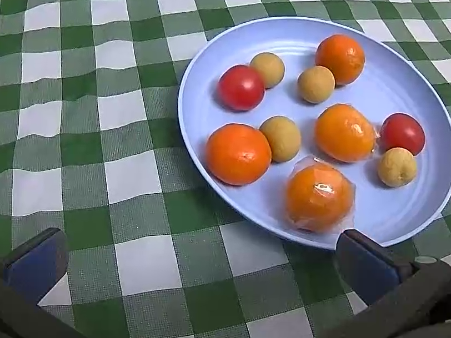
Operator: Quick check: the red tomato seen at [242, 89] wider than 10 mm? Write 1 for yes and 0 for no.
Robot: 1
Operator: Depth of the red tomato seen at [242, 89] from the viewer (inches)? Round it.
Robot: Somewhere near 11 in.
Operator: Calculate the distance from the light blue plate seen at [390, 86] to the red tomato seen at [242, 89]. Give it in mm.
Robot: Roughly 123 mm.
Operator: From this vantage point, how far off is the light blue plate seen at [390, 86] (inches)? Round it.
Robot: Estimated at 12 in.
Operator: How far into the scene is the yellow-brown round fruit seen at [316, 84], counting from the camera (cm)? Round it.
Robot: 28 cm, roughly.
